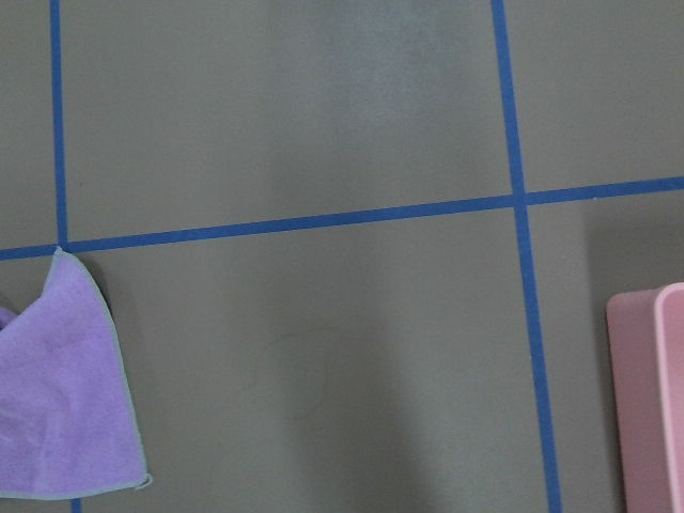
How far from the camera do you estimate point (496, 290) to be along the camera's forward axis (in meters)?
0.40

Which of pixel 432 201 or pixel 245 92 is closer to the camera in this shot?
pixel 432 201

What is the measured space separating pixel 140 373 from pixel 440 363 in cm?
26.1

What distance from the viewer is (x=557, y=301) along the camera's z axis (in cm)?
38.9

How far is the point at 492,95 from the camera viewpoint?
40.4cm

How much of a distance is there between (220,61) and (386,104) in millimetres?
154

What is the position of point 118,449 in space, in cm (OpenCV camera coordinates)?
(-19.8, 17.1, 43.3)

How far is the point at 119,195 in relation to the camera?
44.8 cm

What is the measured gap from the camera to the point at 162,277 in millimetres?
438

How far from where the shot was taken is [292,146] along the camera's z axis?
42.6 cm

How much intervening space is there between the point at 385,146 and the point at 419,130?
3.1 cm

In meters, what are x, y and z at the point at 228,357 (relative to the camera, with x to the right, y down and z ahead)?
(-0.099, 0.088, 0.426)

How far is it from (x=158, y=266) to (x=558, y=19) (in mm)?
396

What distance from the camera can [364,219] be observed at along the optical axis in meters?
0.41

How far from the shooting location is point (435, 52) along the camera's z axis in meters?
0.41

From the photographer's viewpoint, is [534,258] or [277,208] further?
[277,208]

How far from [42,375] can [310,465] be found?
0.24 metres

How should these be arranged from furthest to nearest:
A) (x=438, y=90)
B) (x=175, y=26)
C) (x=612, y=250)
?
(x=175, y=26)
(x=438, y=90)
(x=612, y=250)

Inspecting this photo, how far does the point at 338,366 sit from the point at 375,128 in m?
0.20

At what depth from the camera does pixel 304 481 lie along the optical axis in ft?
1.35

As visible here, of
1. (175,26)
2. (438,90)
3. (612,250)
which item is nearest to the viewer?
(612,250)

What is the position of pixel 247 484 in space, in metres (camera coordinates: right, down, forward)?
(-0.081, 0.194, 0.417)
